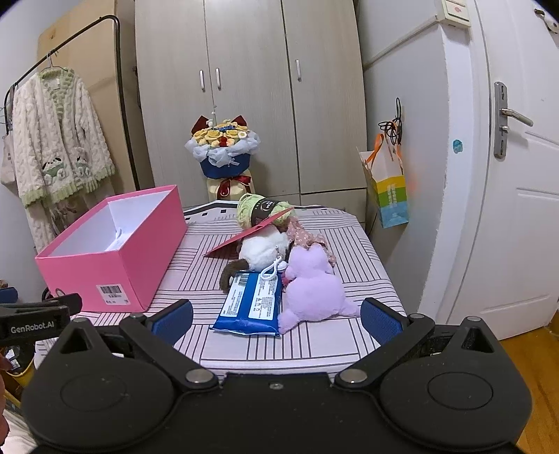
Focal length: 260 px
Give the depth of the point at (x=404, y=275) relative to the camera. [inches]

~35.5 in

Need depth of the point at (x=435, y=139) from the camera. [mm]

~589 mm

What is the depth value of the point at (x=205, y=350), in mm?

~286 mm

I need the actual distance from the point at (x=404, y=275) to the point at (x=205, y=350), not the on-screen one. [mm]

~841 mm

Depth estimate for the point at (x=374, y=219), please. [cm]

~125.0 cm

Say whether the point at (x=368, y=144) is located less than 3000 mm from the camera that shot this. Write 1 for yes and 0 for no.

1

